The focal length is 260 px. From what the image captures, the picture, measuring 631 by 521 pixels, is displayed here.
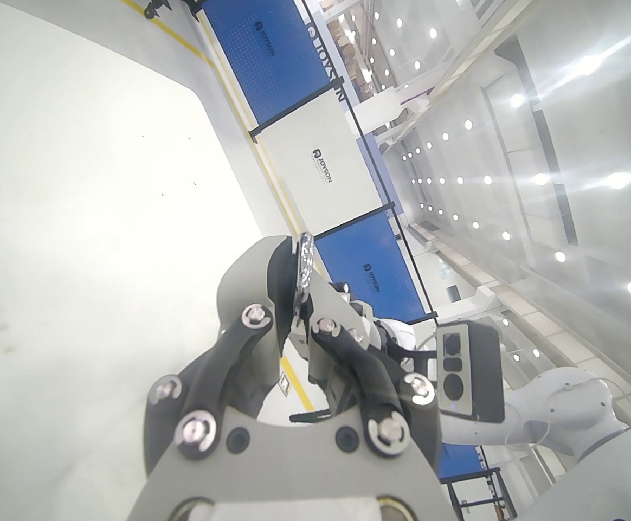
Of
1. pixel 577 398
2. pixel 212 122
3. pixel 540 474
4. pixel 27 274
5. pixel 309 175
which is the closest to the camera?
pixel 27 274

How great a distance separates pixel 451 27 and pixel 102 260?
7.48 meters

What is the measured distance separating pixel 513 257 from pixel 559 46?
13.827 feet

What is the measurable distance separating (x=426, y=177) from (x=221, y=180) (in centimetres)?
842.6

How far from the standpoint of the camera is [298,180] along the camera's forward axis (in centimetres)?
301.7

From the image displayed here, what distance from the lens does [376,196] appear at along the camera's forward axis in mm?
2925

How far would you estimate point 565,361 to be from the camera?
4.83m

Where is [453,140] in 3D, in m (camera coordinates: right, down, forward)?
(3.492, -3.045, 6.631)

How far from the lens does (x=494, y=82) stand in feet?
16.56

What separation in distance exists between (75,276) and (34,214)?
0.214 ft

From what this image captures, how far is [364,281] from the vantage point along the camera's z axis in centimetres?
326.8

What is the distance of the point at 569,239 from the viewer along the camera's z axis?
15.713 feet

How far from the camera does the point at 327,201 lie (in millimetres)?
3037

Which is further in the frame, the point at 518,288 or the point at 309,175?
the point at 518,288

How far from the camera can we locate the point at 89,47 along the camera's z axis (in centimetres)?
32.6

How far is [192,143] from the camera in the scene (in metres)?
0.51

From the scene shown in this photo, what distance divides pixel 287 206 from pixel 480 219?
19.288ft

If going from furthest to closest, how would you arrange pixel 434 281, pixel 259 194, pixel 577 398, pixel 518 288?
pixel 434 281 > pixel 518 288 > pixel 259 194 > pixel 577 398

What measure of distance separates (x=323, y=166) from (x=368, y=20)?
20.829 ft

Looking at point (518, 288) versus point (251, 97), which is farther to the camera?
point (518, 288)

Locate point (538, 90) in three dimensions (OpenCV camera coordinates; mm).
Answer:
(3739, -2834, 4206)

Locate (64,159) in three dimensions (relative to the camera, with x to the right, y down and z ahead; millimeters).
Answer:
(-270, -109, 249)

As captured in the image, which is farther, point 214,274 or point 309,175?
point 309,175
